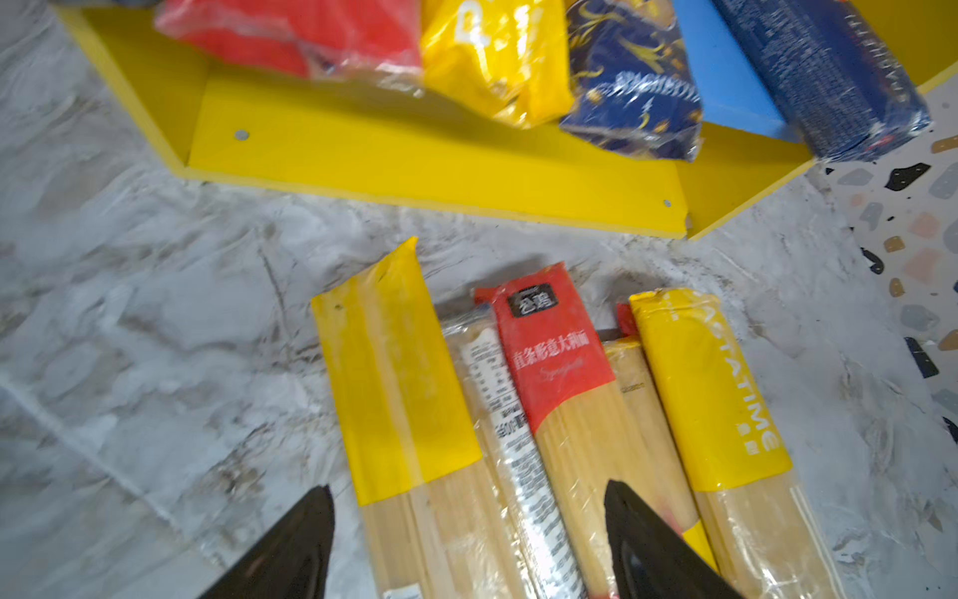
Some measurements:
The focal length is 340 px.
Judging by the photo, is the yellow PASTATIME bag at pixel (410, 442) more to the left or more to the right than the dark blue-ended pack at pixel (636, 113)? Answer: Left
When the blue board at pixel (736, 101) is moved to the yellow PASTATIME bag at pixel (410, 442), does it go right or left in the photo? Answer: Left
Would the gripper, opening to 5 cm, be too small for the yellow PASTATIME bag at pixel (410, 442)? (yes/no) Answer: Yes
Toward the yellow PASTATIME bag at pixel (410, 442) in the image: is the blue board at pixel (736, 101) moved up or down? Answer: Down
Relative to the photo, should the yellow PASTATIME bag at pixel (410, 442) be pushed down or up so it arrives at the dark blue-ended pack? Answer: Up
